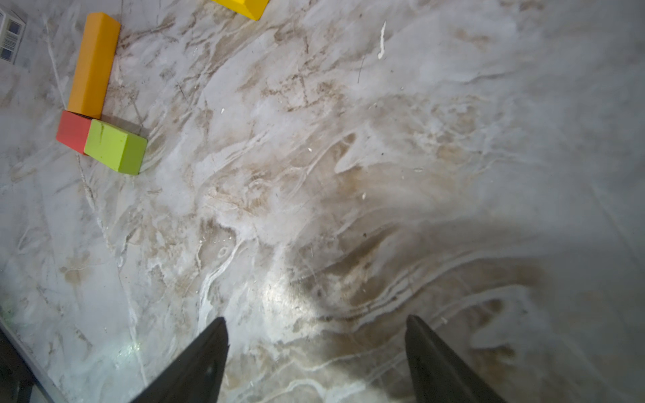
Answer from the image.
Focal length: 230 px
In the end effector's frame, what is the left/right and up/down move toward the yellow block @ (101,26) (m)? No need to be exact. 0.20 metres to the left, then 0.13 metres up
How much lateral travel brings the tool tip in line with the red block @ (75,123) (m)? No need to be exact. 0.23 metres to the left
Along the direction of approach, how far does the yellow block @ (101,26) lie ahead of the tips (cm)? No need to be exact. 19 centimetres
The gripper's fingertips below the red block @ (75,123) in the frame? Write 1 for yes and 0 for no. 1
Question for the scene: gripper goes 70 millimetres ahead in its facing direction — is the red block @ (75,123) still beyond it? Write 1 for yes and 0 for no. 1
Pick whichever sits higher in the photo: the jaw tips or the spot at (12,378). the jaw tips
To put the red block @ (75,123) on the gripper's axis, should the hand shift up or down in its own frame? up
